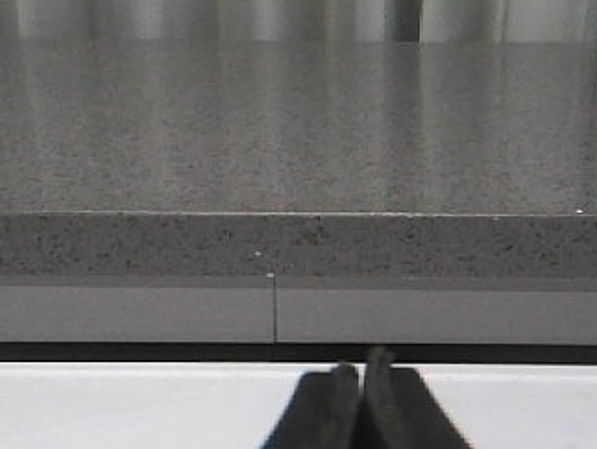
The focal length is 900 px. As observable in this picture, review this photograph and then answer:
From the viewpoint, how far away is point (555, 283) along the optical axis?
0.52 meters

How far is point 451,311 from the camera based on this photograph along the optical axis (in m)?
0.54

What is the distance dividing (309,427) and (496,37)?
3.518 feet

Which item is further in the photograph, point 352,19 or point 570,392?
point 352,19

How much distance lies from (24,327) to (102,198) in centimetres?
9.5

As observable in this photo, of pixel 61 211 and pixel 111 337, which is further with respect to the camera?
pixel 111 337

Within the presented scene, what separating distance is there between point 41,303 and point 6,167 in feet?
0.35

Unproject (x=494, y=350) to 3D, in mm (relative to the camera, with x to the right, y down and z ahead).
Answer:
(120, 77, 551)

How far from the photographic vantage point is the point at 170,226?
0.52m

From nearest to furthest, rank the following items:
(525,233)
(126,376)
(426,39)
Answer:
(525,233), (126,376), (426,39)

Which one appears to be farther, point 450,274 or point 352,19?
point 352,19

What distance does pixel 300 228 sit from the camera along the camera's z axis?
51.5cm

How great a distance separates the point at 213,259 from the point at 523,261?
0.585ft

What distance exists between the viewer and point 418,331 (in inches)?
21.61

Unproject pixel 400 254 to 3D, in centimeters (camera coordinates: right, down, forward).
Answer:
(5.8, 1.7, 51.6)

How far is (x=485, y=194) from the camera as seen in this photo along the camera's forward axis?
53.6 cm

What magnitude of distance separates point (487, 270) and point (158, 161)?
9.41 inches

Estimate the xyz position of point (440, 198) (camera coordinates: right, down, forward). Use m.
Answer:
(0.084, -0.015, 0.531)

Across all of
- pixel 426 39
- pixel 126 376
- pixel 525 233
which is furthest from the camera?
pixel 426 39

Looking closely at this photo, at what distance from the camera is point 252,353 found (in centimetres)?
56.8

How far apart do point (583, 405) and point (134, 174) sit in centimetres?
31.1

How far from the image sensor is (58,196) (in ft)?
1.81

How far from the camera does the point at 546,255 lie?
0.51 m
